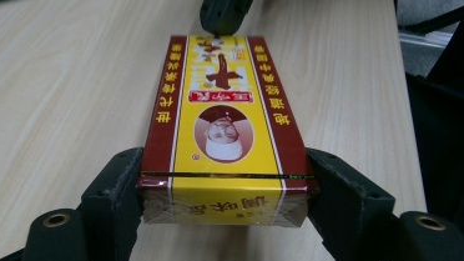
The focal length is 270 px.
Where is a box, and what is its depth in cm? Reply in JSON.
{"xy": [226, 174], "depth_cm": 8.1}
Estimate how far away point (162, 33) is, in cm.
20.5
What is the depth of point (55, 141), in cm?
15.9
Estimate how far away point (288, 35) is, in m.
0.204
